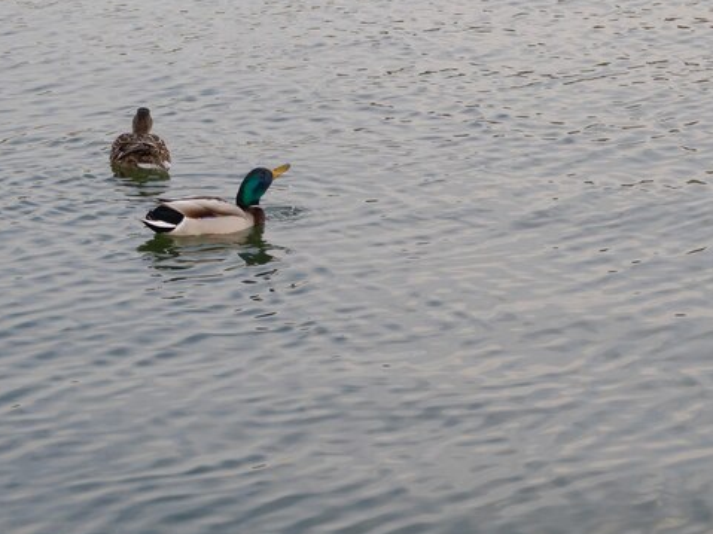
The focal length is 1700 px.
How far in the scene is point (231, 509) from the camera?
14.5 m

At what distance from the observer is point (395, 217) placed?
23.0 metres

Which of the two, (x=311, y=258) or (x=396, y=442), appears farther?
(x=311, y=258)

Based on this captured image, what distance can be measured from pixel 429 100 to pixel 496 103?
1188 millimetres

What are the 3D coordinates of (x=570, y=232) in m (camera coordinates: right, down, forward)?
(2.78, -0.44, 22.02)

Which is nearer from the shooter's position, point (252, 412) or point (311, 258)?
point (252, 412)

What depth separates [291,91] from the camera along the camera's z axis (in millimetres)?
30150

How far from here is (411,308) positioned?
19.5 meters

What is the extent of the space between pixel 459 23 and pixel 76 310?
16.3 metres

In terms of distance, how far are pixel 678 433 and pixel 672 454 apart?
19.1 inches

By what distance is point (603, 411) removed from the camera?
16371mm

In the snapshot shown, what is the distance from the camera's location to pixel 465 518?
14.3 metres

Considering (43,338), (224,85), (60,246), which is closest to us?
(43,338)

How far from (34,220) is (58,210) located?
1.92 ft

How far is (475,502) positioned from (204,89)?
1733 cm

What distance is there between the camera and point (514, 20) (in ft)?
112

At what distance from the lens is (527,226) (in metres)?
22.4

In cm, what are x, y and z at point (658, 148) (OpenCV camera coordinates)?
(456, -180, 2563)

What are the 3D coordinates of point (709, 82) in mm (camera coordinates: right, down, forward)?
(6023, -3151, 28968)

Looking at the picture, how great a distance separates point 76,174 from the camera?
2599 cm

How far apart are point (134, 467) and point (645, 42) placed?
62.4 ft

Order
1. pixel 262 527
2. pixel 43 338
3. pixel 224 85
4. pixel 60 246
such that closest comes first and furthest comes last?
pixel 262 527
pixel 43 338
pixel 60 246
pixel 224 85

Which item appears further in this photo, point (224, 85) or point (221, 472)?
point (224, 85)
